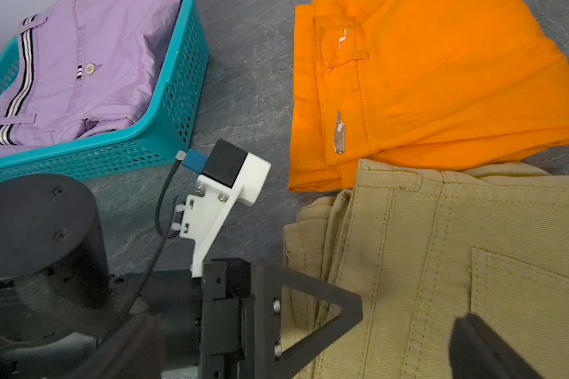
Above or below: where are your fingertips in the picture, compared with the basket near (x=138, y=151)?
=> below
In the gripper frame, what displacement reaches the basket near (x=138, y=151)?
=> left: 184 millimeters / down: 105 millimeters / forward: 295 millimeters
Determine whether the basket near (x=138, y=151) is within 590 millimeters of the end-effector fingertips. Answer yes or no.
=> yes
